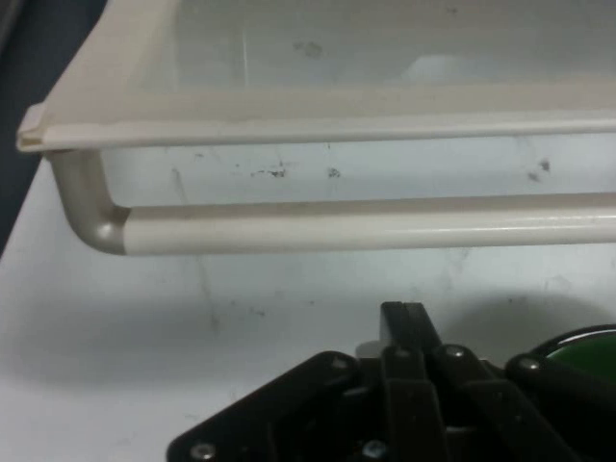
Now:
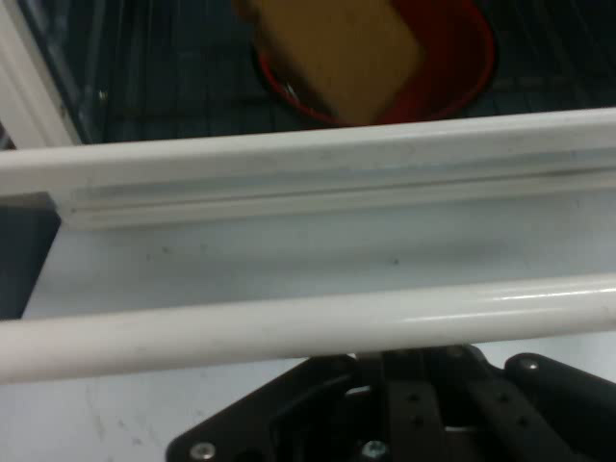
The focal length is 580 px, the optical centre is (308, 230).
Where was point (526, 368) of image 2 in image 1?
on the gripper
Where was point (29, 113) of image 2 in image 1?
out of view
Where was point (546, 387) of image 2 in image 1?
on the gripper
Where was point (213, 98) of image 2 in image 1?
out of view
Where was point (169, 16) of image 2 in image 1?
out of view
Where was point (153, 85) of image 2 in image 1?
out of view
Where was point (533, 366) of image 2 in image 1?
on the gripper
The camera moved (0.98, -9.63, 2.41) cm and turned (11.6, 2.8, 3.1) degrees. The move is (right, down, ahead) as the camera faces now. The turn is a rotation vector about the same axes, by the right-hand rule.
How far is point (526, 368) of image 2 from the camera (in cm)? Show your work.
In image 1: it moves with the camera, so can't triangulate
Depth ~ 13.1 cm
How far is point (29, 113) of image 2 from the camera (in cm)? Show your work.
In image 1: out of view, so can't triangulate
Depth ~ 36.8 cm
